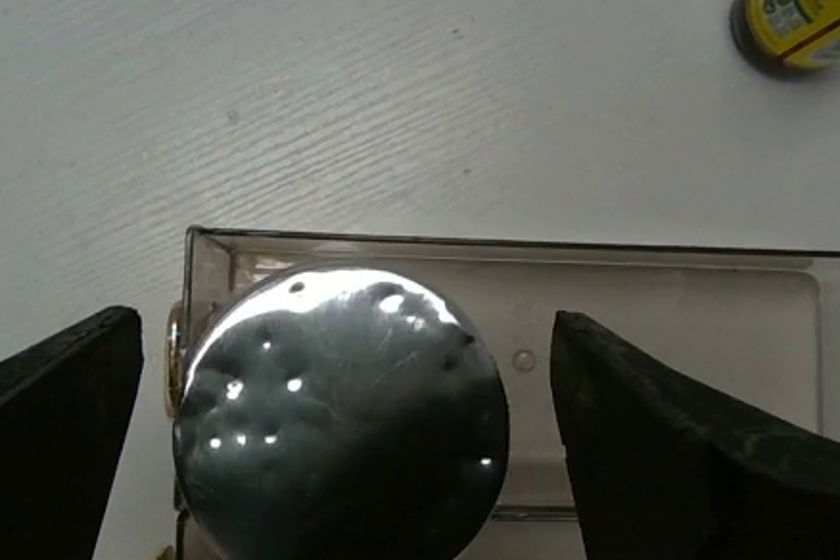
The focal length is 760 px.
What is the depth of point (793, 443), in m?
0.08
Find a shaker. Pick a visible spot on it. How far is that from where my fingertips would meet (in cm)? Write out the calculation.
Where the fingertips would meet: at (341, 328), depth ~ 14.9 cm
Shaker: at (340, 432), depth ~ 12.3 cm
Forward = object depth - fingertip depth = 12.3 - 14.9 = -2.6 cm
Right of the fingertips ~ 0.1 cm
Down from the fingertips ~ 1.4 cm
Distance = sqrt(forward**2 + right**2 + down**2) = sqrt((-2.6)**2 + 0.1**2 + 1.4**2) = 3.0 cm
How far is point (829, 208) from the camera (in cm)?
28.7
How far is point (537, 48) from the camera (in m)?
0.29
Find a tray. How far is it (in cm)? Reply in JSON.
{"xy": [672, 256], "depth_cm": 28.3}
